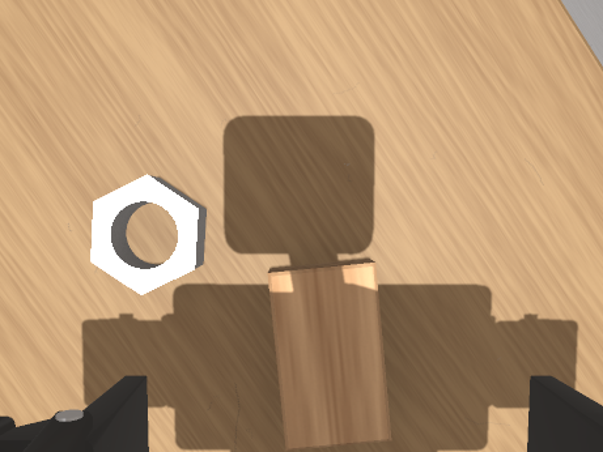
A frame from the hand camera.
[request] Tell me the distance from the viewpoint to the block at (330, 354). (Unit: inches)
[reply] 7.2 in
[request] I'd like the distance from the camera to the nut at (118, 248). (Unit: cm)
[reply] 18.7 cm
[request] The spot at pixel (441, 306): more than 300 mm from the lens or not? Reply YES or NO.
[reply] NO
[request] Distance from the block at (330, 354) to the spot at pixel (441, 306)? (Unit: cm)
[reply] 4.4 cm
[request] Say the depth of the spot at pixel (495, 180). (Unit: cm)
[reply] 20.0 cm
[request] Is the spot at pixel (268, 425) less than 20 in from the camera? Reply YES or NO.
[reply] YES
